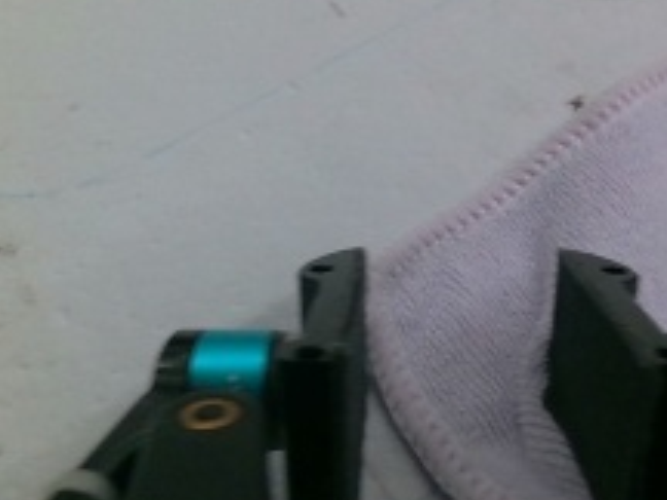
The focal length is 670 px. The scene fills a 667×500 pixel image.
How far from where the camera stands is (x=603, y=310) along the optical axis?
0.253ft

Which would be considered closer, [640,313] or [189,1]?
[640,313]

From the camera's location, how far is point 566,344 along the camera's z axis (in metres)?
0.09

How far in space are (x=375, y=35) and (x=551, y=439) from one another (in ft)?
0.31

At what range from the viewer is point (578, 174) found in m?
0.11

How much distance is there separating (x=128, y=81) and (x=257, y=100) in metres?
0.03

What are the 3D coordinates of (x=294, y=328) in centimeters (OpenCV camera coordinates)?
(-0.6, 1.3, 11.1)

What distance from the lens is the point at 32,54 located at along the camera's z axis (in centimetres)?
14.5

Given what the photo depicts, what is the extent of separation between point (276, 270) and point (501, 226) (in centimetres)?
4.0

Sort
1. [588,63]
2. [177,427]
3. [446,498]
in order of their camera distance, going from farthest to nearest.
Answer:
[588,63], [446,498], [177,427]

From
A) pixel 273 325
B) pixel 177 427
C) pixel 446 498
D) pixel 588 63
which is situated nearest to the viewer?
pixel 177 427

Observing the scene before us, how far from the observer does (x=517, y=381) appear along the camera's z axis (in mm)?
90

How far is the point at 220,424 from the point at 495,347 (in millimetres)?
43

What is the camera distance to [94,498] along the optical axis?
0.212ft

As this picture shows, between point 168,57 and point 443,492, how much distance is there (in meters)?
0.10

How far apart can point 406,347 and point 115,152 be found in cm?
7.2

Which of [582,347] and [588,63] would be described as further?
[588,63]

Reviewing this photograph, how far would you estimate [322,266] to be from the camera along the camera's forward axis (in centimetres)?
9.2

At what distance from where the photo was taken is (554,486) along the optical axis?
8.3cm

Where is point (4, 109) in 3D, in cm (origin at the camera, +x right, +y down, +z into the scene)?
(-6.4, -2.7, 13.8)

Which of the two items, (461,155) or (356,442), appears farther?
(461,155)

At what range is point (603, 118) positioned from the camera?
0.13 metres

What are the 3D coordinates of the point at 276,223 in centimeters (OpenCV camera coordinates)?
(-1.0, -0.5, 12.3)
